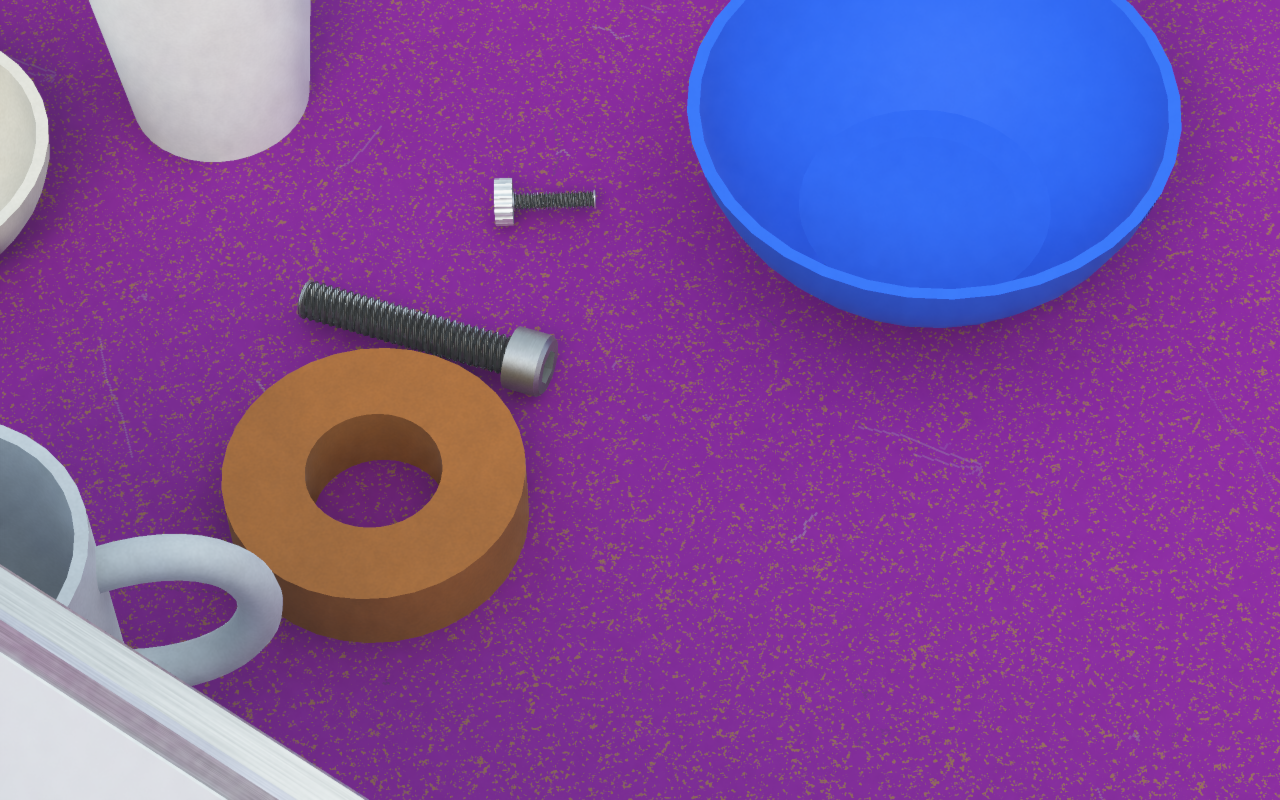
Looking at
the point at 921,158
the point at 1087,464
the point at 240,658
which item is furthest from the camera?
the point at 921,158

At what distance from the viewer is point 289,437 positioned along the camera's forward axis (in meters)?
0.742

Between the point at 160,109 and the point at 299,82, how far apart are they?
1.44 inches

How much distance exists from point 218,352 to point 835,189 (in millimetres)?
160

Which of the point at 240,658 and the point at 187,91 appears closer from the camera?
the point at 240,658

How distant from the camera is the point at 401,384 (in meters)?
0.750

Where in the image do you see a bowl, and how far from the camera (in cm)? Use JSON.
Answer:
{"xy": [934, 146], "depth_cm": 81.0}

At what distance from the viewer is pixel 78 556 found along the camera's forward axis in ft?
2.154

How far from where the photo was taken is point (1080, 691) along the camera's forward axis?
0.720m

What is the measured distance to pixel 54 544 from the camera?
2.302 feet

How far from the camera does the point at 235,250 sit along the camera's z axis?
0.799 meters

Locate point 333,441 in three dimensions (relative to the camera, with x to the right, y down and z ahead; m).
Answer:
(-0.072, 0.010, 0.748)

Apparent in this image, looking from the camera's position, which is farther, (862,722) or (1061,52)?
(1061,52)

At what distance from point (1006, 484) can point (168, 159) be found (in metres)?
0.233

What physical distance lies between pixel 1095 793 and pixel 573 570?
0.431 feet

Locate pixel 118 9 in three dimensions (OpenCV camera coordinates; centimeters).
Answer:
(-12.6, -9.4, 76.7)

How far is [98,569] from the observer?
2.188ft

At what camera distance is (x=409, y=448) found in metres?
0.754

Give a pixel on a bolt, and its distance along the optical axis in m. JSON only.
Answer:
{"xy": [437, 336], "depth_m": 0.768}
